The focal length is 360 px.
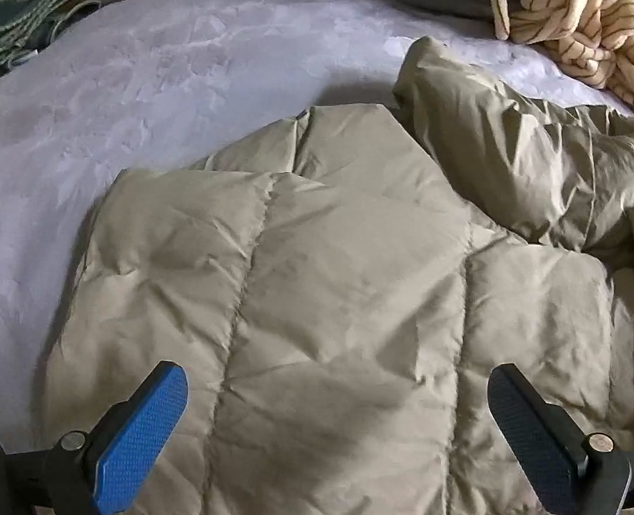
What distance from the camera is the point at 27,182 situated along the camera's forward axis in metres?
0.20

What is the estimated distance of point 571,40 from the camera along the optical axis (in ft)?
1.03

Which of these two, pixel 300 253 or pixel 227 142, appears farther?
pixel 227 142

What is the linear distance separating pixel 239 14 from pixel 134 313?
1.101 feet

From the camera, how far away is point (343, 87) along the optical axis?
0.26m

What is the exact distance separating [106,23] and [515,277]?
491 mm

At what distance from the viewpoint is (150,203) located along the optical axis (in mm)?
164

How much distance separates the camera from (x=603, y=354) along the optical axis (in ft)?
0.45

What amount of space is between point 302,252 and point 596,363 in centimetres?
15.7

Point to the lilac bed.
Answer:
(11, 213)

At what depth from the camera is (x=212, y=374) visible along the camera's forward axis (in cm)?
13.5

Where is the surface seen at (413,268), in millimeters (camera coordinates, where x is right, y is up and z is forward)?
(42, -5, 154)

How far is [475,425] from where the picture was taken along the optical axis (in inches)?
4.84

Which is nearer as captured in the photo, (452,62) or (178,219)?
(178,219)

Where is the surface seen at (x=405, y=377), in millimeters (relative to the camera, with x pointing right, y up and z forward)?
(34, -47, 131)

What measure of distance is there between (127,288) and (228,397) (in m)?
0.07

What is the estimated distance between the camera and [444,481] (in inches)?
4.45

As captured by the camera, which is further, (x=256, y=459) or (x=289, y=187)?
(x=289, y=187)
